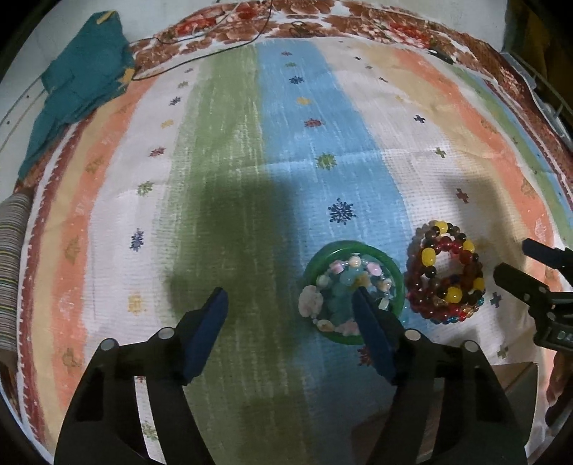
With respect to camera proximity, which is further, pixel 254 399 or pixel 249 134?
pixel 249 134

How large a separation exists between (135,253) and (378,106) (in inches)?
12.79

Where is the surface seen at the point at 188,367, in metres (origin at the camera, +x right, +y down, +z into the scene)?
(-0.036, 0.046, 0.061)

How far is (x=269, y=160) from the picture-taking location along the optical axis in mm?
205

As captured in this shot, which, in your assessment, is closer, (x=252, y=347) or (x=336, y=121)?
(x=252, y=347)

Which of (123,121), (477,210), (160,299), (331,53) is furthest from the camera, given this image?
(331,53)

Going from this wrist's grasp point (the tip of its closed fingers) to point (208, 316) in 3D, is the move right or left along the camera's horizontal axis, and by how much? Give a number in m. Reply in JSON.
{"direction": "left", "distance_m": 0.036}

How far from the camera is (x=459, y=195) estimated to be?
18.1 centimetres

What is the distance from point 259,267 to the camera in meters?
0.164

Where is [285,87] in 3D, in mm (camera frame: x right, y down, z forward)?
(-7, -207, 258)

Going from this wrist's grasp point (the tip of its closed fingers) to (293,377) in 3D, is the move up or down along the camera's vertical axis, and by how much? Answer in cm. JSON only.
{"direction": "down", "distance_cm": 6.3}

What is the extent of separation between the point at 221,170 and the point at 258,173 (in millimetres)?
38

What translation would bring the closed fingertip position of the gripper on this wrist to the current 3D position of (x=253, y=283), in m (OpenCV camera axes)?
(-0.027, 0.000, 0.028)

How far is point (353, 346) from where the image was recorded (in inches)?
5.50

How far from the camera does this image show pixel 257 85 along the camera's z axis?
0.862 feet

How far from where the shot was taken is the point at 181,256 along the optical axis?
0.542ft

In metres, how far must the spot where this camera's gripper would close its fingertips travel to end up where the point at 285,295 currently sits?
0.026

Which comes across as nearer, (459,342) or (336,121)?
(459,342)

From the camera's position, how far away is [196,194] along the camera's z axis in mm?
190

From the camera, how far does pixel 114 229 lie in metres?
0.176

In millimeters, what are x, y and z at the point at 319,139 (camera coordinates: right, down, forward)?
(31, -101, 213)

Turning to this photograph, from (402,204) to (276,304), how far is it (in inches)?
5.44

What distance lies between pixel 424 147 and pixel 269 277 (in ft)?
0.724

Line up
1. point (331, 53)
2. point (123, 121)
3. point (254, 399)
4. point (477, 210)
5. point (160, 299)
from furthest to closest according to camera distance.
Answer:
point (331, 53), point (123, 121), point (477, 210), point (160, 299), point (254, 399)

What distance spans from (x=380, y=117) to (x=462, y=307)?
0.747 ft

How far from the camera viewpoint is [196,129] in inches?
8.99

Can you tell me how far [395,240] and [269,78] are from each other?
0.287 m
